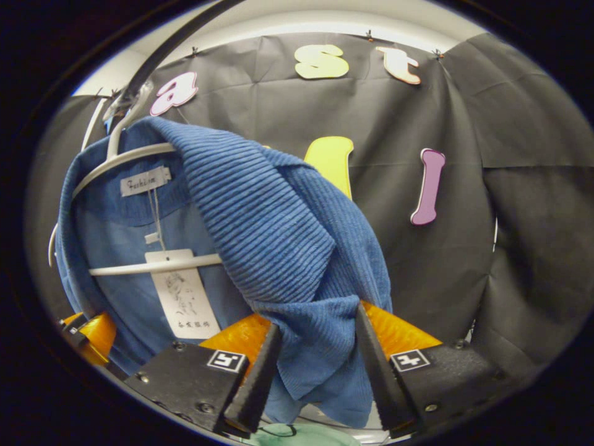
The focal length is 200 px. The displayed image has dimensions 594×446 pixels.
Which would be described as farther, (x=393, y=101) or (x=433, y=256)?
(x=433, y=256)

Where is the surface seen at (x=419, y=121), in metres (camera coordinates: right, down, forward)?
(0.417, -0.417, 0.510)

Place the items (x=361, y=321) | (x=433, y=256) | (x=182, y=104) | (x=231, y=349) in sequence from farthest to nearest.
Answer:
(x=433, y=256) → (x=182, y=104) → (x=361, y=321) → (x=231, y=349)

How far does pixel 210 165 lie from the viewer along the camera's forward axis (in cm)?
8.9

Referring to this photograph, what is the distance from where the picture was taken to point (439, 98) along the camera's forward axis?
1.599 feet

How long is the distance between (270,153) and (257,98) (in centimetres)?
56.5

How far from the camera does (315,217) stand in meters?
0.115

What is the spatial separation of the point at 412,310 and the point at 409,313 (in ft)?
0.068

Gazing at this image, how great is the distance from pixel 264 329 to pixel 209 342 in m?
0.034

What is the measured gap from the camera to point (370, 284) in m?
0.119

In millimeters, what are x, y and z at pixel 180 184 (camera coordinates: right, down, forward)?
(-83, -31, 120)

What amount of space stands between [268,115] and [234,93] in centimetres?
17.6

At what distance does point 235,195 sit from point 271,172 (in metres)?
0.024

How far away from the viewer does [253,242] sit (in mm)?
96

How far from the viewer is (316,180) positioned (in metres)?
0.114

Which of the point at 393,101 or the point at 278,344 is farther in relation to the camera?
the point at 393,101

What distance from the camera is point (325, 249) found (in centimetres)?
11.3

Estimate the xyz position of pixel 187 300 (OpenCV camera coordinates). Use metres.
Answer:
(-0.091, 0.069, 0.131)

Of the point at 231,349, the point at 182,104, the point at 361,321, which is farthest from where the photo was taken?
the point at 182,104

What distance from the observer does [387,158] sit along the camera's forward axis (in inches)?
20.77

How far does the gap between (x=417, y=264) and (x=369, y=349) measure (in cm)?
68.2

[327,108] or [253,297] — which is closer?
[253,297]

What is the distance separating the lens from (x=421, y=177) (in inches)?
21.24
